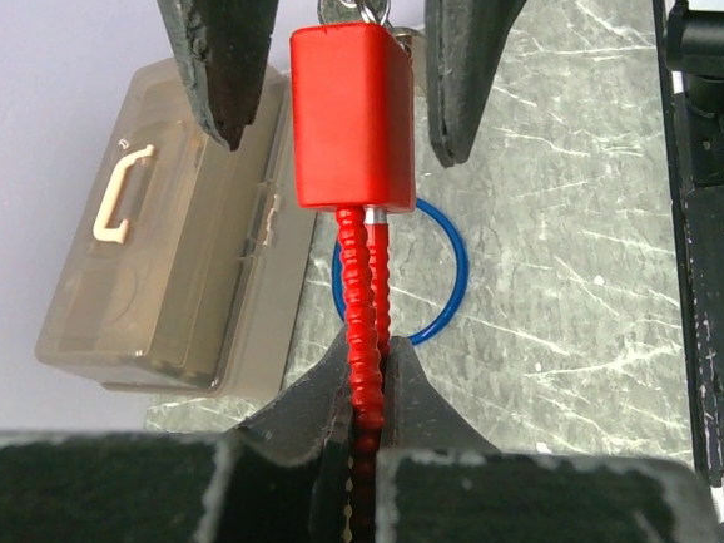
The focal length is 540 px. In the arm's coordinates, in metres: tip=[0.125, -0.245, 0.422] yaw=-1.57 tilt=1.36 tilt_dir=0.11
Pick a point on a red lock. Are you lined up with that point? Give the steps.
Red lock: pixel (353, 83)
Where the gripper would land if it went straight down: (611, 479)
Error right in the picture ~ 0.032 m (measured parallel to the ground, though from here the point appears left of the landing spot)
Error up in the picture ~ 0.020 m
Picture right, in the arm's axes = (cos(yaw), sin(yaw)) = (cos(-1.57), sin(-1.57)) = (0.001, -1.000)
Picture up, in the arm's axes = (-sin(yaw), cos(yaw)) = (1.000, 0.001)
Move = error right * picture right + error up * picture up = 0.032 * (0.001, -1.000) + 0.020 * (1.000, 0.001) = (0.020, -0.032) m
New position = tip + move = (0.125, -0.245) + (0.020, -0.032) = (0.145, -0.277) m
Length of the move = sqrt(0.020**2 + (-0.032)**2) = 0.038 m
Lined up (within 0.02 m)? 0.038 >= 0.02, so no
